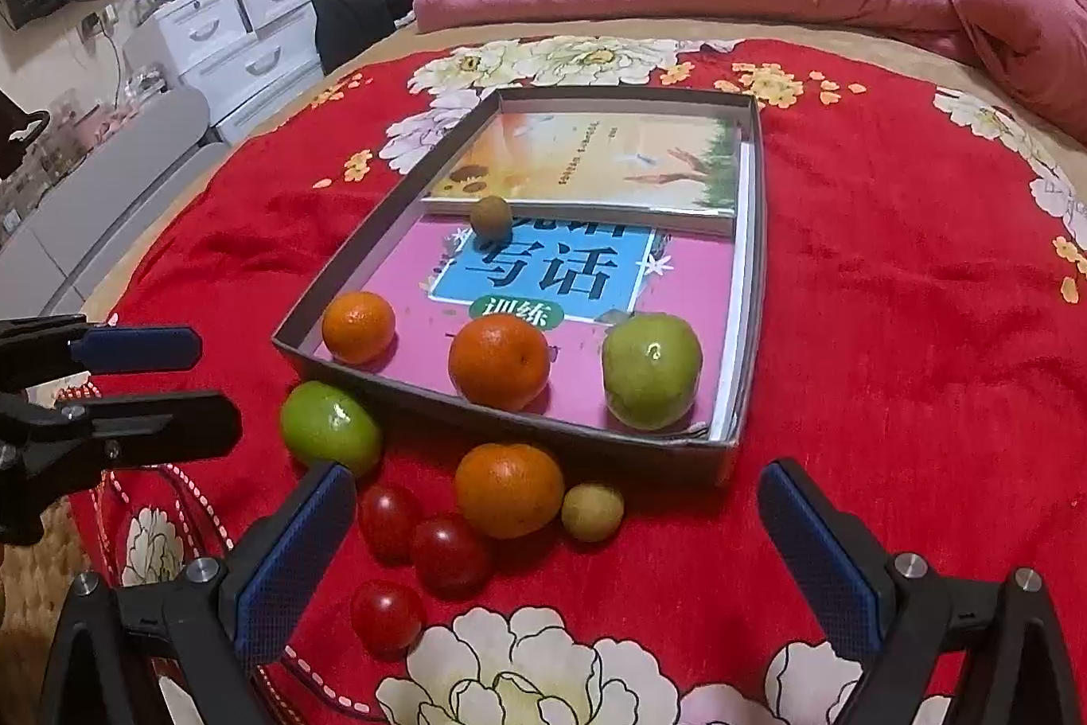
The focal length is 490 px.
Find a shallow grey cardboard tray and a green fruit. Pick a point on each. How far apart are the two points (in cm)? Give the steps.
Shallow grey cardboard tray: at (655, 455), depth ≈ 16.2 cm
Green fruit: at (651, 355), depth ≈ 17.2 cm
Difference across the image ≈ 3.4 cm
Depth difference = 17.2 − 16.2 = 1.0 cm
Straight-line distance = √(difference across the image² + depth difference²) = √(3.4² + 1.0²) = 3.5 cm
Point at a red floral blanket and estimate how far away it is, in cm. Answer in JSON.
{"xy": [964, 362], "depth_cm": 17.8}
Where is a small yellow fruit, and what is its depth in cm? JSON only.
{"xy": [594, 506], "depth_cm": 16.6}
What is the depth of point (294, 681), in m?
0.14
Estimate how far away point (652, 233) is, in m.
0.28
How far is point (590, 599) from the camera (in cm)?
15.5
